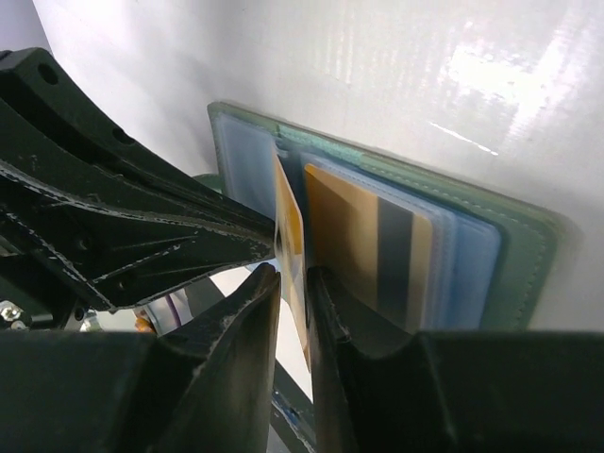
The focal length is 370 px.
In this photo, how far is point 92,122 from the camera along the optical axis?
144mm

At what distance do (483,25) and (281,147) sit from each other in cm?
8.5

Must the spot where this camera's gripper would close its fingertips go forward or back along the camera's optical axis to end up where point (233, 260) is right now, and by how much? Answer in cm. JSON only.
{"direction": "forward", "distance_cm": 2.2}

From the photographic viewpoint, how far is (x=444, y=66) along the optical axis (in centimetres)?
8.8

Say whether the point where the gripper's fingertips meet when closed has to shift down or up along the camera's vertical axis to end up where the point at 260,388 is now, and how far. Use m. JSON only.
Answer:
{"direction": "down", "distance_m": 0.020}

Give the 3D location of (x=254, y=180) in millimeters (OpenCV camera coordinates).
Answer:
(-21, -20, 176)

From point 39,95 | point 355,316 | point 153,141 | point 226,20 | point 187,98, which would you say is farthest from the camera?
point 153,141

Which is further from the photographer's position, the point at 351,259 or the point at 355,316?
the point at 351,259

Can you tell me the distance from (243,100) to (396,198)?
9.1 cm

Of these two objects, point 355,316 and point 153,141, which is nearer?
point 355,316

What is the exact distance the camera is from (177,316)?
0.508m

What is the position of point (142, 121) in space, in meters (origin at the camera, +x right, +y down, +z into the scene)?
(-0.125, -0.081, 0.293)

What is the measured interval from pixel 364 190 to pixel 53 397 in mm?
98

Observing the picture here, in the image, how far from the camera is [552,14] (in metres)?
0.068

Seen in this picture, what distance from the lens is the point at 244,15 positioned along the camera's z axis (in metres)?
0.139

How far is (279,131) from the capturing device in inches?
5.85

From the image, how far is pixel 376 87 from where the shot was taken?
106 millimetres

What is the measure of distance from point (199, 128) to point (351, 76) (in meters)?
0.126

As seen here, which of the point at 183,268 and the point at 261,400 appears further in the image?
the point at 183,268

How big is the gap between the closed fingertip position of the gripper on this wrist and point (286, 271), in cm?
1.4

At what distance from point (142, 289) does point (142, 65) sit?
15.5 cm

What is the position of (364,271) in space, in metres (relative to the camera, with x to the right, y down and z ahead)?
(0.023, 0.017, 0.130)

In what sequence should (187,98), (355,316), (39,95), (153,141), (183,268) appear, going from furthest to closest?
(153,141), (187,98), (183,268), (39,95), (355,316)

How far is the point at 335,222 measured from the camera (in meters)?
0.133

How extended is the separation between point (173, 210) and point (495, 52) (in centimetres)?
11.9

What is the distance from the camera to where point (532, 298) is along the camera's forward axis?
0.091m

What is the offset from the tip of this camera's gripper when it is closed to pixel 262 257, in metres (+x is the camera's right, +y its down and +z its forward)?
(-0.015, -0.003, 0.023)
